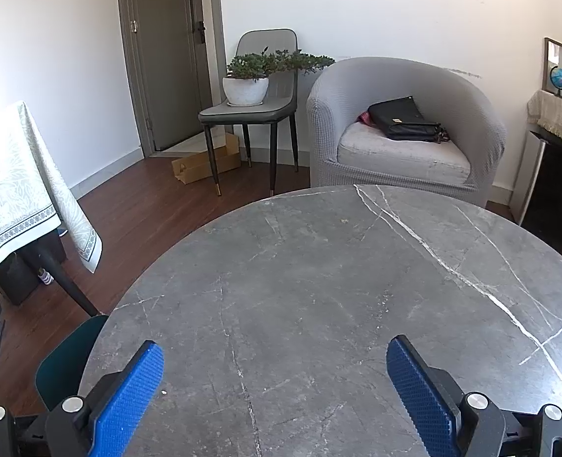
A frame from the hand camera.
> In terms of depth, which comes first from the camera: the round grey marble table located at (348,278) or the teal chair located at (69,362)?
round grey marble table
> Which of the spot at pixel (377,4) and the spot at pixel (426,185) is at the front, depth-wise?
spot at pixel (426,185)
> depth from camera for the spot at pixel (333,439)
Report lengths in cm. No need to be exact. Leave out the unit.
13
